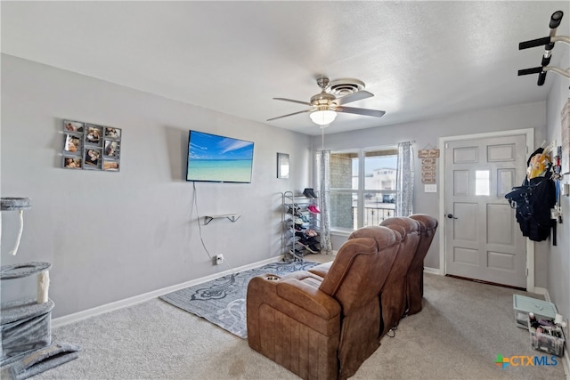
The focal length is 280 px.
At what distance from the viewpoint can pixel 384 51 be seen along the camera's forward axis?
92.4 inches

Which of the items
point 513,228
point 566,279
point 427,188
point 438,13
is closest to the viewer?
point 438,13

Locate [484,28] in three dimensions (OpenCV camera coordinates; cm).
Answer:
(145, -117, 200)

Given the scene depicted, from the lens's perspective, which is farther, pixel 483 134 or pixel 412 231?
pixel 483 134

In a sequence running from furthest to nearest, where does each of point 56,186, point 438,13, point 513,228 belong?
point 513,228 → point 56,186 → point 438,13

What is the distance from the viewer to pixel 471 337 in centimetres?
251

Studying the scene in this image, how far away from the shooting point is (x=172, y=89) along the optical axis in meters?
3.29

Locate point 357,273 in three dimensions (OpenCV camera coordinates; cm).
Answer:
(48, 55, 181)

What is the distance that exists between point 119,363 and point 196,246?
1.85m

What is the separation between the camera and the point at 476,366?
2117 mm

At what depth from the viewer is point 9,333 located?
84.2 inches

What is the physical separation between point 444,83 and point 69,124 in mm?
3975

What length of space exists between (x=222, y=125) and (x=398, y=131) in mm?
3005

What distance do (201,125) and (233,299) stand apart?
94.6 inches

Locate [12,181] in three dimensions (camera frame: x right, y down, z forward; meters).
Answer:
(-2.45, -0.08, 2.48)

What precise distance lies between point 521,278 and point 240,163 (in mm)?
4273

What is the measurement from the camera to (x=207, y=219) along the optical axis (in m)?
4.04

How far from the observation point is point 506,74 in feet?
9.13

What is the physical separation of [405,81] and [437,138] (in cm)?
185

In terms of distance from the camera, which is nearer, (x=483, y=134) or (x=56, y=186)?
(x=56, y=186)

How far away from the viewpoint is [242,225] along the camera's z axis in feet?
15.0

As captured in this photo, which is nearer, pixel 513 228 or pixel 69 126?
pixel 69 126

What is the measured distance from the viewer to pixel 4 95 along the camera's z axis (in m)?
2.45
